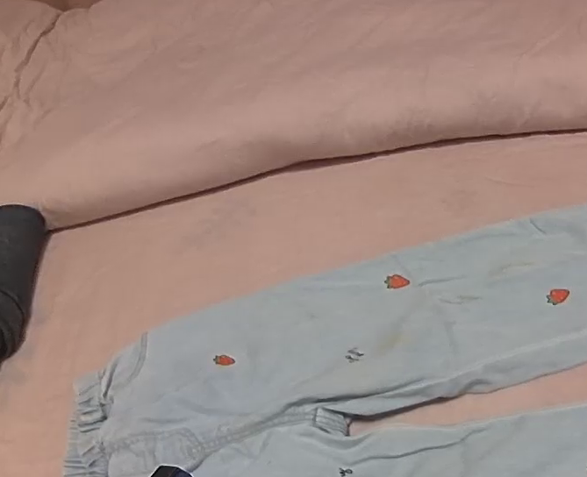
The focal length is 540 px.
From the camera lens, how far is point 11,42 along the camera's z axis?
0.958 metres

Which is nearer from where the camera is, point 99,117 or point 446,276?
point 446,276

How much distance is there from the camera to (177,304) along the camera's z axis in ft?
1.609

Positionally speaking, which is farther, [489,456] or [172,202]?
[172,202]

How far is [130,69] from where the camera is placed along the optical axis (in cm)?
82.8

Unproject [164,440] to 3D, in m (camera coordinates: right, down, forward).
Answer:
(-0.100, 0.142, 0.370)

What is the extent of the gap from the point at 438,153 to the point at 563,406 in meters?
0.320

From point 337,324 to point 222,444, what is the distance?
0.127 meters

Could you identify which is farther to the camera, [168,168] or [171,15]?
[171,15]

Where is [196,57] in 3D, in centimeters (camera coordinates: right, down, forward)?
(-15.5, -27.0, 77.6)

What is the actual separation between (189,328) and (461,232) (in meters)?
0.252

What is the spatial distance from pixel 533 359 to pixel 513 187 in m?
0.206

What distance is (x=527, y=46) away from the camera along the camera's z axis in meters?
0.567

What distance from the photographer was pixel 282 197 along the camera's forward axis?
1.859 feet

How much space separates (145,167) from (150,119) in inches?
2.88

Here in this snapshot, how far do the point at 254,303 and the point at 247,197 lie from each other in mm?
157

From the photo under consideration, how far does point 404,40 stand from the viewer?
647 mm

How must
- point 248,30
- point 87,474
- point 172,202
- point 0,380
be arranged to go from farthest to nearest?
point 248,30 → point 172,202 → point 0,380 → point 87,474

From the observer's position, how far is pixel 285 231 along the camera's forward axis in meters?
0.525

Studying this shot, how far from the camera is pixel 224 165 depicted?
0.586 meters

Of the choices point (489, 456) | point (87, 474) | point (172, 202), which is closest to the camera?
point (489, 456)

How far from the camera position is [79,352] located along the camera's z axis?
0.482 metres

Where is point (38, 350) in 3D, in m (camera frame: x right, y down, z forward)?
(-0.265, 0.101, 0.501)
